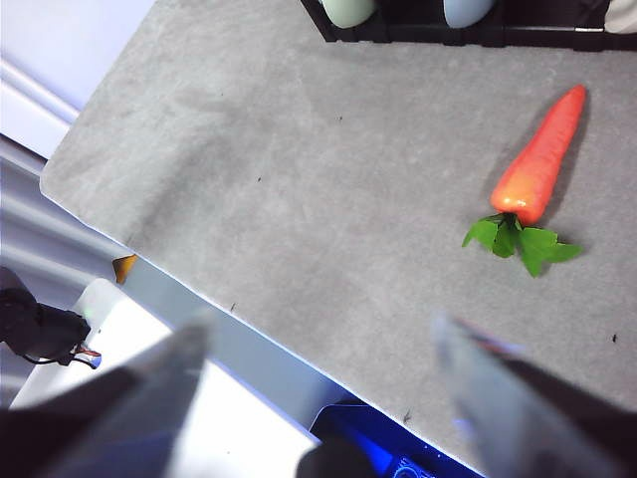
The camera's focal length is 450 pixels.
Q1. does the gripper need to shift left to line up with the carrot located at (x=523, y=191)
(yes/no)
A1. no

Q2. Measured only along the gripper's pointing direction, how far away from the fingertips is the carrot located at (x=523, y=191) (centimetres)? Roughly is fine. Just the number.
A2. 23

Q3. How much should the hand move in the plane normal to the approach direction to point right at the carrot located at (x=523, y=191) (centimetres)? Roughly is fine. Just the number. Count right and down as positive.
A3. [16, 2]

